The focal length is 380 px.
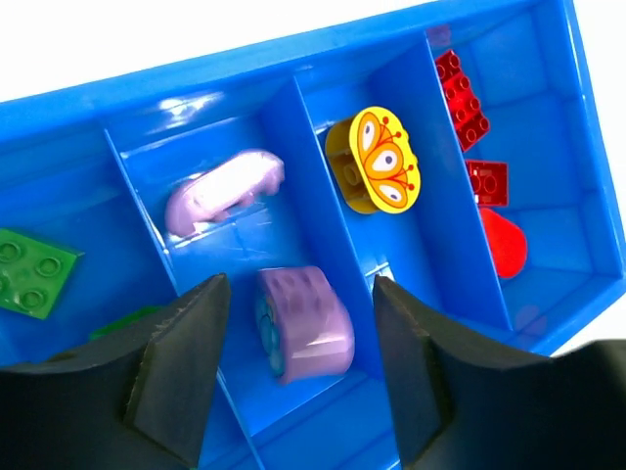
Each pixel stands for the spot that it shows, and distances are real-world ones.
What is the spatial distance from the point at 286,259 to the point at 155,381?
15.1 centimetres

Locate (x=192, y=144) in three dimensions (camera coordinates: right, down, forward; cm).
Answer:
(-6.8, -5.0, 20.8)

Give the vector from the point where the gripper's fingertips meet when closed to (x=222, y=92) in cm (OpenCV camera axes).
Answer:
(-3.1, -7.6, 0.5)

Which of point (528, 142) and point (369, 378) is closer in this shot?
point (369, 378)

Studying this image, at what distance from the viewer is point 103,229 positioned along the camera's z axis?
19.2 cm

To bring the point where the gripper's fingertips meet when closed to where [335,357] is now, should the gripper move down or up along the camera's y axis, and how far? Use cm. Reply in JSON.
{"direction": "down", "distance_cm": 4.3}

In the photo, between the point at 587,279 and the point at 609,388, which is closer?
the point at 609,388

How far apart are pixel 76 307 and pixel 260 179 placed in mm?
111

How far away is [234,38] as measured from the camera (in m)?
0.221

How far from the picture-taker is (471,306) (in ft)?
0.831

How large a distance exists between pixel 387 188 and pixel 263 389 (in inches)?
5.55

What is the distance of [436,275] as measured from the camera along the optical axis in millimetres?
274

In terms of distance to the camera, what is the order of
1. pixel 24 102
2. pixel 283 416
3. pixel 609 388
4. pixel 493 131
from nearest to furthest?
pixel 609 388 → pixel 24 102 → pixel 283 416 → pixel 493 131

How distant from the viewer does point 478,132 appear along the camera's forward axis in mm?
270

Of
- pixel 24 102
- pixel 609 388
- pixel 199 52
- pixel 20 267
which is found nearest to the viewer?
pixel 609 388

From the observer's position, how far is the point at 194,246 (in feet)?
0.692

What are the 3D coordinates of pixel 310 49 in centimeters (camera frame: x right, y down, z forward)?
(-0.2, -7.4, 15.2)

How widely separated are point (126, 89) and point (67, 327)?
0.127m

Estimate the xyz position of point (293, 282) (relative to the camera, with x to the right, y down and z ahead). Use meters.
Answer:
(-0.012, 0.024, 0.197)

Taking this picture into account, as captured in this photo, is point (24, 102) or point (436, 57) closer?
point (24, 102)

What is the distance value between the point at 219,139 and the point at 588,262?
0.254 m

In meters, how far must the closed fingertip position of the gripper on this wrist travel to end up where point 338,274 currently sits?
0.068

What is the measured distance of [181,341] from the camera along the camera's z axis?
0.101 meters

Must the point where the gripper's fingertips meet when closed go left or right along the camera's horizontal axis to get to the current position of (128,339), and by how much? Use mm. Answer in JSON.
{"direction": "left", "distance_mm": 35}

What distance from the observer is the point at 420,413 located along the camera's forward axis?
0.283 ft

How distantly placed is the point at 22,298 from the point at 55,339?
0.032 m

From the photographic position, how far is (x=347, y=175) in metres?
0.230
